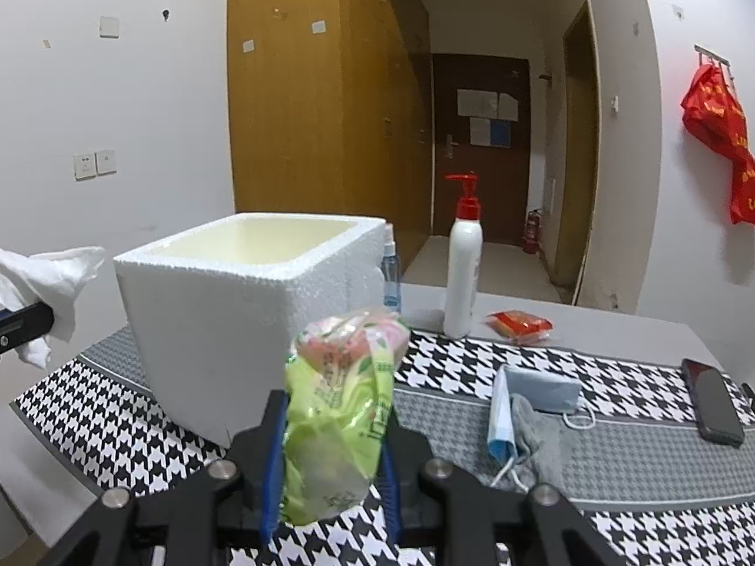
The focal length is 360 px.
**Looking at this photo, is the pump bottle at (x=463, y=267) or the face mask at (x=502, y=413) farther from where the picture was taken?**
Looks like the pump bottle.

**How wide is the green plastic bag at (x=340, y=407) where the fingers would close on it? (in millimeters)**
Maybe 29 mm.

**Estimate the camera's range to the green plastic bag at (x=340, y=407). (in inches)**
Close to 3.9 in.

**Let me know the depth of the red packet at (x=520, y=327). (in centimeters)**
I'd estimate 41.1 cm.

